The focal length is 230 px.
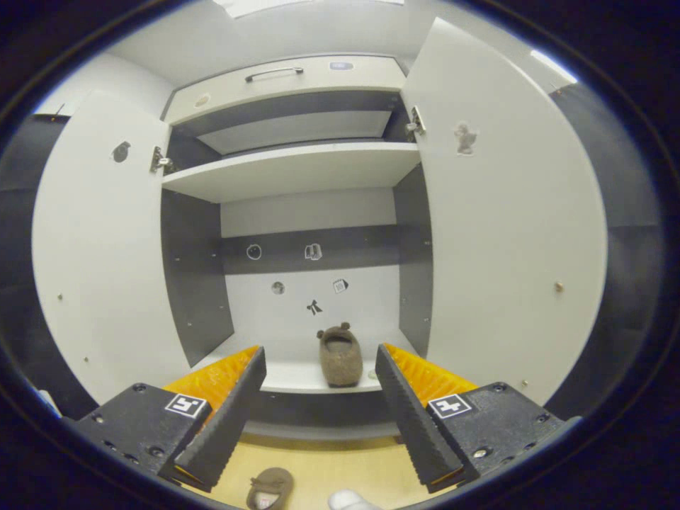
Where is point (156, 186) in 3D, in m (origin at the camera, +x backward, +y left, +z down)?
(-0.296, 0.333, -0.149)

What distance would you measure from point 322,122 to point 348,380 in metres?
0.615

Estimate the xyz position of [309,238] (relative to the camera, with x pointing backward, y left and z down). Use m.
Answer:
(-0.589, 0.081, -0.050)

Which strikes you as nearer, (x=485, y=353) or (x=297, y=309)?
(x=485, y=353)

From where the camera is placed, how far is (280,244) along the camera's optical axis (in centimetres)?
58.6

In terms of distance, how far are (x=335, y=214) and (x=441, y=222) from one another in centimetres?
34.3

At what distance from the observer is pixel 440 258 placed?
1.004ft

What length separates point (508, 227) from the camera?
15.5cm

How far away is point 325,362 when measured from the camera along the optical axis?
330 millimetres

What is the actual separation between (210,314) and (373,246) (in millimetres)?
465

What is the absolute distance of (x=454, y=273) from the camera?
0.265m

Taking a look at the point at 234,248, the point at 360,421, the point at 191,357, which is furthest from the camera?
the point at 234,248

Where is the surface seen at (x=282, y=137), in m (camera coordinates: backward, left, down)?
(-0.519, 0.147, -0.361)

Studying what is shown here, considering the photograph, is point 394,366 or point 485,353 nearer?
point 394,366

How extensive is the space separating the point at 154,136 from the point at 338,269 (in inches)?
22.43

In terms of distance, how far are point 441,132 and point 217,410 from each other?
35.6cm

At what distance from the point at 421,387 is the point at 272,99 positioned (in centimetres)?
52.1

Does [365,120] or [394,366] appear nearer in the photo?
[394,366]

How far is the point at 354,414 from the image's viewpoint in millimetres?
430

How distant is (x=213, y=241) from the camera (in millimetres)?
526

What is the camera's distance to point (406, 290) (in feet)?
1.711

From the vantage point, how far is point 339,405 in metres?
0.472

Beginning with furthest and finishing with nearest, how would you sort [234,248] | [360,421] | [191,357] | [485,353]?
[234,248]
[360,421]
[191,357]
[485,353]
